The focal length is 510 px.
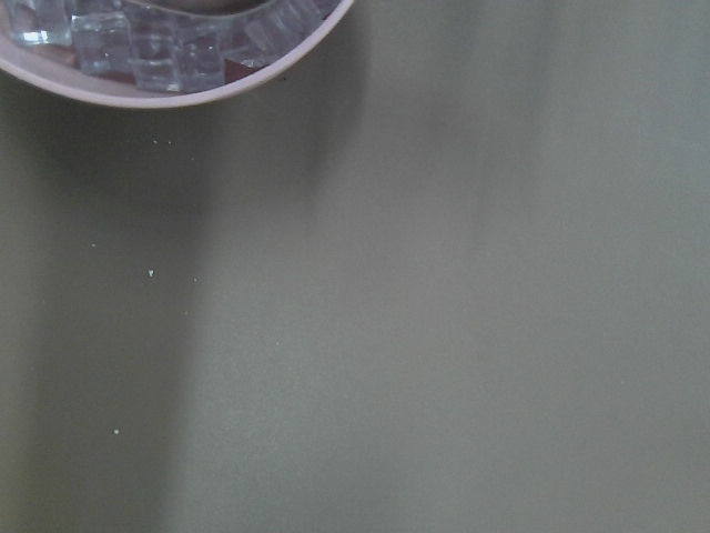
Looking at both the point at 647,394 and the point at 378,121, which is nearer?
the point at 378,121

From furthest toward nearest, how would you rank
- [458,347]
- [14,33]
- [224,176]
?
[458,347], [224,176], [14,33]

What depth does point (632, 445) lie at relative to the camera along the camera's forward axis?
1.091ft

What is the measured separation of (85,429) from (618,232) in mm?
342

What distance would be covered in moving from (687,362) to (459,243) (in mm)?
169

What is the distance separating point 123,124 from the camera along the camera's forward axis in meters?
0.285

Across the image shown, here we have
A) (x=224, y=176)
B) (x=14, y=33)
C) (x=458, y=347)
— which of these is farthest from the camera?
(x=458, y=347)

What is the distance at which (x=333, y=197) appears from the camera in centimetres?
29.8

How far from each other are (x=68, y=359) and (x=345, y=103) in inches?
8.62

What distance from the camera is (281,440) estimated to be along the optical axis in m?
0.315

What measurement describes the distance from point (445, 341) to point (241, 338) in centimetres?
12.3

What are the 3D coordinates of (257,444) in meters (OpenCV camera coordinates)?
(-0.060, 0.110, 0.315)

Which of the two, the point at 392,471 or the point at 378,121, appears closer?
the point at 378,121

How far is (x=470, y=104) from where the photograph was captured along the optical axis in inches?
11.69

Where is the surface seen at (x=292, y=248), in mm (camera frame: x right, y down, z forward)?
(-38, -10, 300)

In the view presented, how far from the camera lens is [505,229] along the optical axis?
308 millimetres

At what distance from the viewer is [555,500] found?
33.4 cm

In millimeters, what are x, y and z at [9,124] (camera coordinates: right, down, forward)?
(-190, -77, 280)

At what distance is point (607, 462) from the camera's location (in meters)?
0.333

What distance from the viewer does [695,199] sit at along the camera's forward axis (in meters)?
0.314

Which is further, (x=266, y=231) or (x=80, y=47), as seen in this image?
(x=266, y=231)

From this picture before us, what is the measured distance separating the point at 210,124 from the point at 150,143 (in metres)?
0.035

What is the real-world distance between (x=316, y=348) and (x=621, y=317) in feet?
0.626
